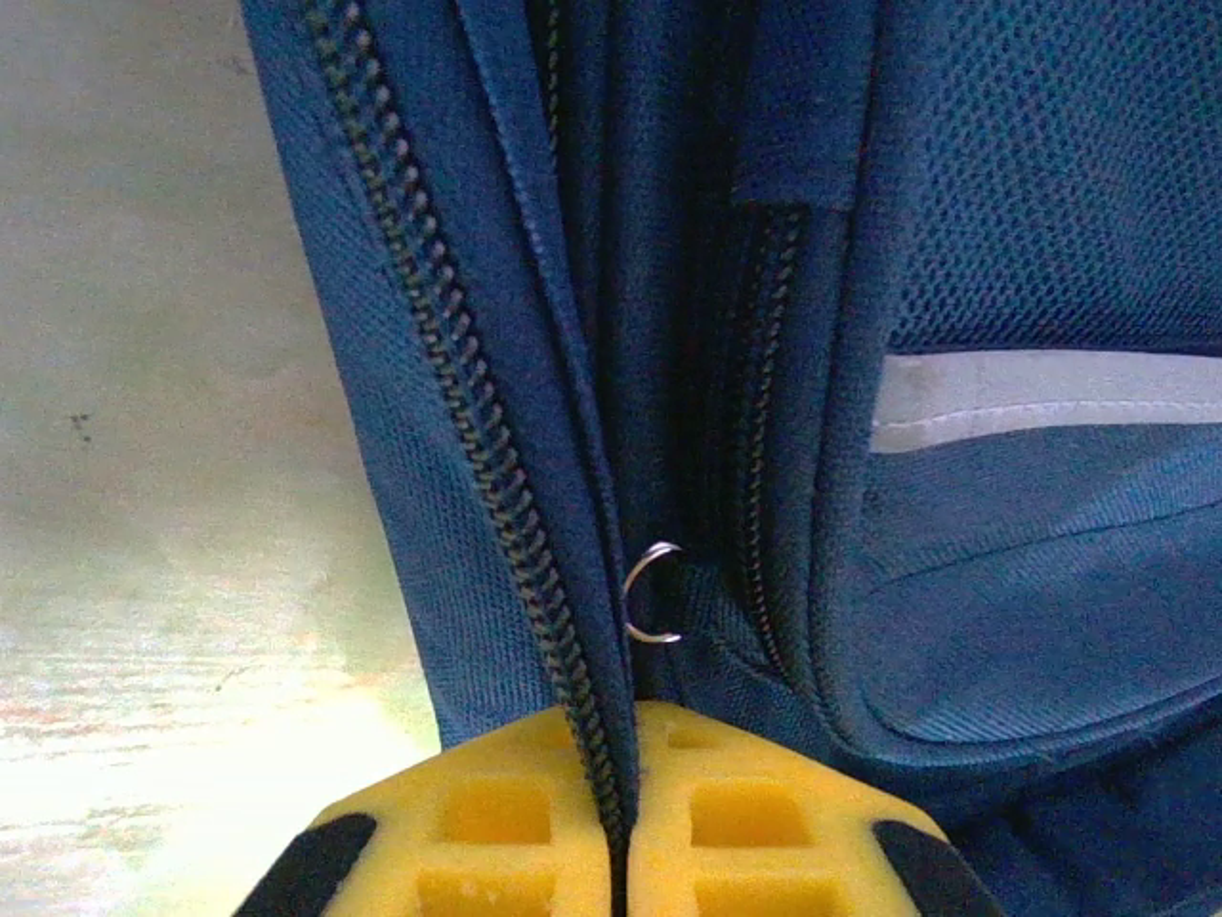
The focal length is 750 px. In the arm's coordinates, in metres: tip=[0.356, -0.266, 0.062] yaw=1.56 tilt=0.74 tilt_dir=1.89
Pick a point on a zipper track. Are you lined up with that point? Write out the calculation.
Zipper track: at (457, 384)
Going straight down, the gripper lands at: (531, 630)
Offset right in the picture ≈ -0.025 m
Offset up in the picture ≈ 0.045 m
Picture right, in the arm's axes = (cos(yaw), sin(yaw)) = (cos(1.56), sin(1.56)) = (0.011, 1.000)
Picture up, in the arm's axes = (-sin(yaw), cos(yaw)) = (-1.000, 0.011)
Move = offset right * picture right + offset up * picture up = -0.025 * (0.011, 1.000) + 0.045 * (-1.000, 0.011) = (-0.045, -0.025) m
New position = tip + move = (0.356, -0.266) + (-0.045, -0.025) = (0.311, -0.291) m
Length of the move = sqrt((-0.045)^2 + (-0.025)^2) = 0.051 m
Lined up (within 0.02 m)? 0.051 >= 0.02, so no
